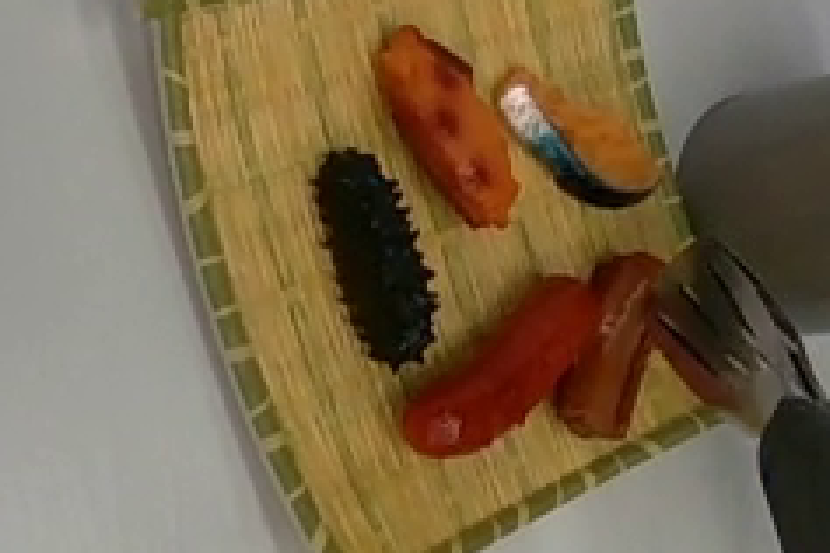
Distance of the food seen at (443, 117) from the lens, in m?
0.465 m
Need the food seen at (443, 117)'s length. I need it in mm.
77 mm
